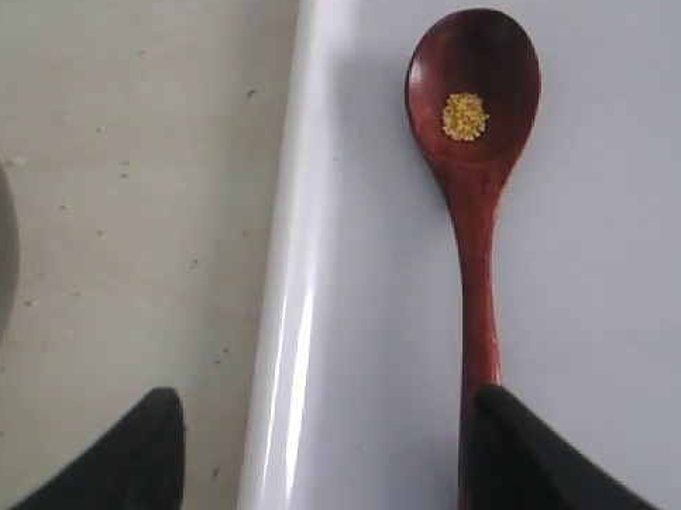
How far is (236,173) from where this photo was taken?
0.785 ft

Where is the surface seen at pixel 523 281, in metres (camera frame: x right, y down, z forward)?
(0.056, 0.008, 0.214)

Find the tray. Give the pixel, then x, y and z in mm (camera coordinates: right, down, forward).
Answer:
(347,300), at (2, 14, 219)

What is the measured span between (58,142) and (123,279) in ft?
0.20

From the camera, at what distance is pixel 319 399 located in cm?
21.1

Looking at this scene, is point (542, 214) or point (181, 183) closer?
point (542, 214)

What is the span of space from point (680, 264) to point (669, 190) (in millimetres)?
24

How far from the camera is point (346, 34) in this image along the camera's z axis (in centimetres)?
24.7

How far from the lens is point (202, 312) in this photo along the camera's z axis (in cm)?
22.6

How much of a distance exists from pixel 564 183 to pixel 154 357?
14.2 centimetres

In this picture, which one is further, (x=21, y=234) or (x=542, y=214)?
(x=21, y=234)

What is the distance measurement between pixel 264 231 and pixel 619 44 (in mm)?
133

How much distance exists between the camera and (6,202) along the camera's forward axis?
0.20m

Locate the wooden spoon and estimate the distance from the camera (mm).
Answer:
[474,158], 218 mm

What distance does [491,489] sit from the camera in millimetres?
104

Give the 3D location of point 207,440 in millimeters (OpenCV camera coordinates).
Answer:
(-41, 57, 213)

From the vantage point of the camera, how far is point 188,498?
0.21 meters

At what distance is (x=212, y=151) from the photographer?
0.24 m

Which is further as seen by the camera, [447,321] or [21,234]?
[21,234]
